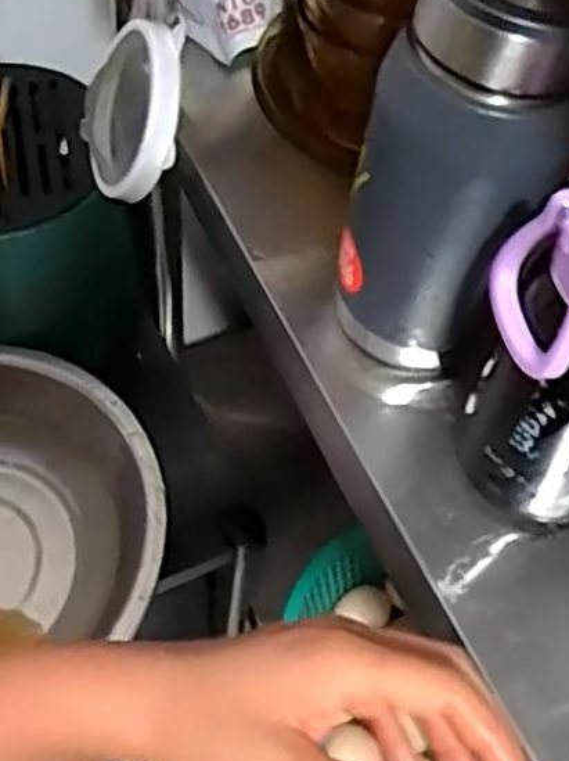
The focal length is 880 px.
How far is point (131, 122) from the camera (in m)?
0.58
